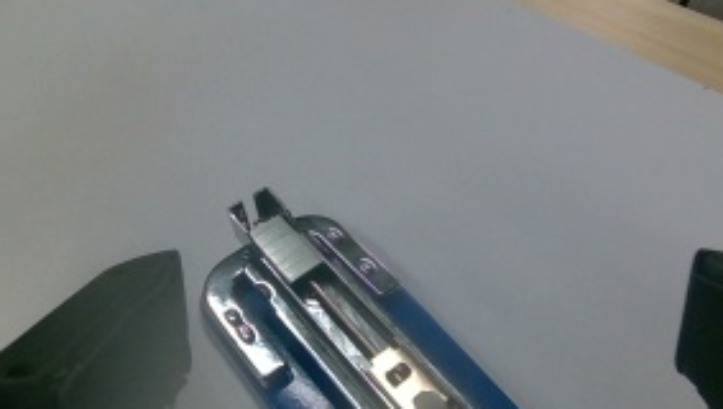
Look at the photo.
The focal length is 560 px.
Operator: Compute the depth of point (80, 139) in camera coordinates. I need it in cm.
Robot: 26.3 centimetres
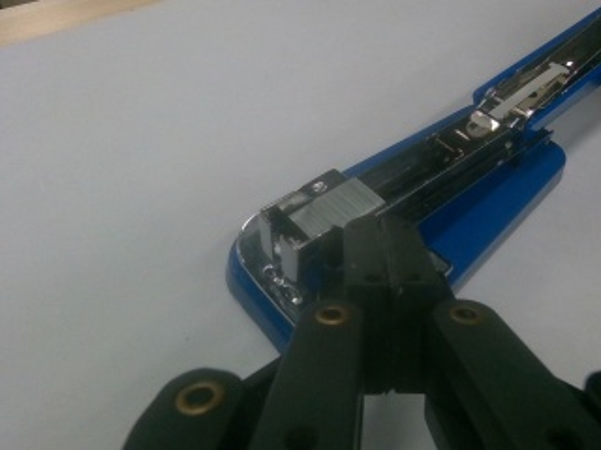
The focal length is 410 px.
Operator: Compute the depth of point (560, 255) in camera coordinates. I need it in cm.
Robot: 13.4 centimetres
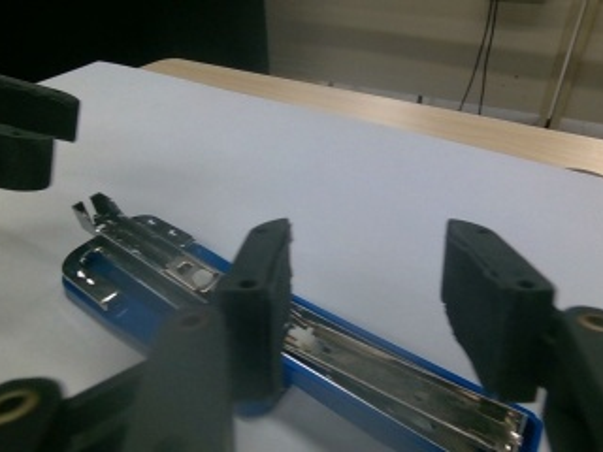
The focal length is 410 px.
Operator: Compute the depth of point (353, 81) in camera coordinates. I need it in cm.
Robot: 149.4 centimetres
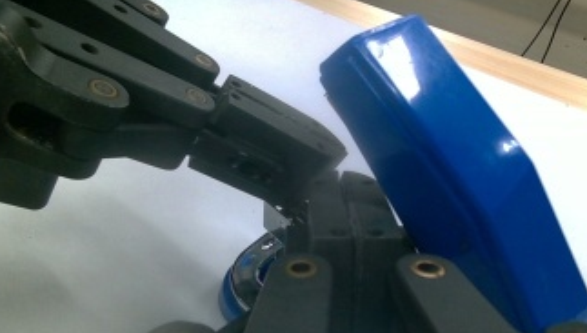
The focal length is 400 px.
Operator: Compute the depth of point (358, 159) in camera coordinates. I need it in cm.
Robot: 20.3 centimetres
